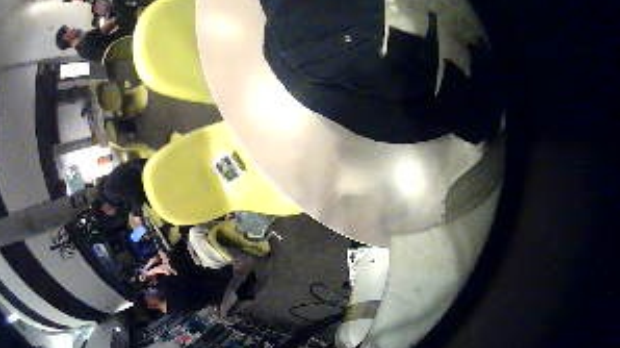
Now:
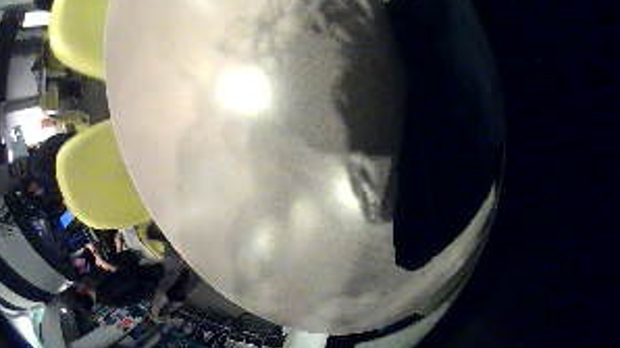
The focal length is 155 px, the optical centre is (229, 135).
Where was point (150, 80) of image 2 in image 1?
[251, 84]
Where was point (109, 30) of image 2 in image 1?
[209, 65]
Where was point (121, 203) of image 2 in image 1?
[201, 201]
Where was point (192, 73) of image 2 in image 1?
[272, 77]
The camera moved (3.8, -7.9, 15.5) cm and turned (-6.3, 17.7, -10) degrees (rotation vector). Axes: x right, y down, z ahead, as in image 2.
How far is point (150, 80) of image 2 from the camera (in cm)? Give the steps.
In image 1: (251, 84)
Lens distortion: too large to triangulate
Depth ≈ 11.3 cm
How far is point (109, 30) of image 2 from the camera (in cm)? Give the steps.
In image 1: (209, 65)
Lens distortion: too large to triangulate
Depth ≈ 13.5 cm
